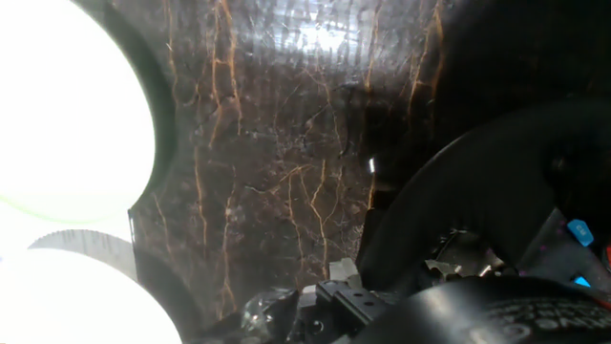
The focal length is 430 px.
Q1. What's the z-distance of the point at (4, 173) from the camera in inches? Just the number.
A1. 15.0

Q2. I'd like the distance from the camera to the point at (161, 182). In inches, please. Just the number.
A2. 14.7

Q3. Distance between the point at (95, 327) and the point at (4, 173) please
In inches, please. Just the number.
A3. 7.1

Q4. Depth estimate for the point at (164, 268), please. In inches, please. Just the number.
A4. 16.4

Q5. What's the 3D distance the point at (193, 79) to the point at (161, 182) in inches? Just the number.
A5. 3.9

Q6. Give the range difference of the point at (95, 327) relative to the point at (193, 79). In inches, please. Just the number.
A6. 4.7

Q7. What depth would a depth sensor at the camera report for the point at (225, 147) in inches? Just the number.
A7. 13.8

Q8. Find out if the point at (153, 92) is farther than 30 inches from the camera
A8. No

